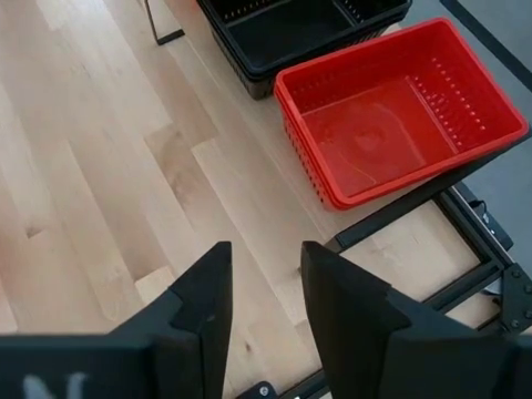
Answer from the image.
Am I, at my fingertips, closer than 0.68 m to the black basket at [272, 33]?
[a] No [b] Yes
b
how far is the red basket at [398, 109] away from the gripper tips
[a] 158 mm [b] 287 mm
b
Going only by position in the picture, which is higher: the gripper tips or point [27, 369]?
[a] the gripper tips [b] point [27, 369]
a
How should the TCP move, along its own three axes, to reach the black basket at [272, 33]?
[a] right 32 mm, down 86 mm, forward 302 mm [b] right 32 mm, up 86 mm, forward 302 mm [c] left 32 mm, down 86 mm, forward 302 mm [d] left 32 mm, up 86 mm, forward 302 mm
b
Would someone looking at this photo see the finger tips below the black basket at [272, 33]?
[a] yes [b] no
a
